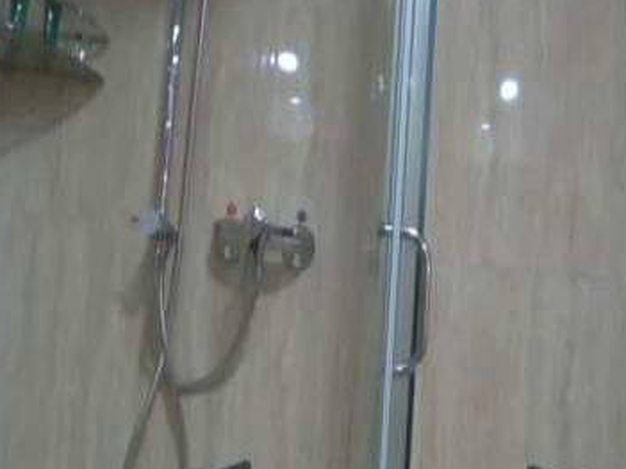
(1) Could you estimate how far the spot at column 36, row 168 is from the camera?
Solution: Around 48 in.
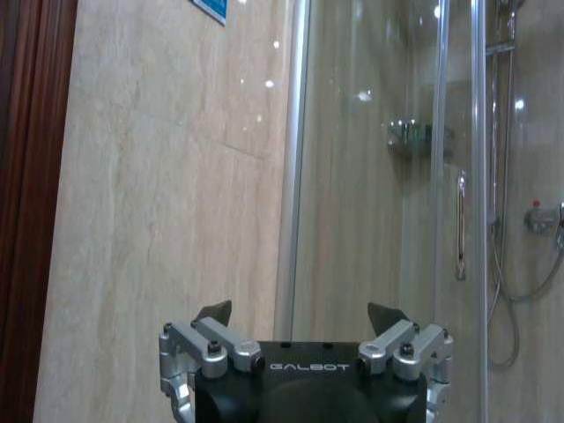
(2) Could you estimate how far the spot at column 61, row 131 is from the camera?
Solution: Around 17 in.
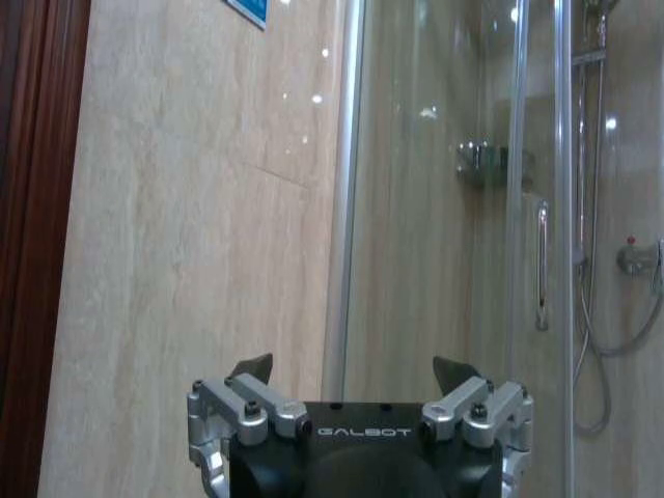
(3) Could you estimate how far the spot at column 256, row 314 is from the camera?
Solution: Around 25 in.
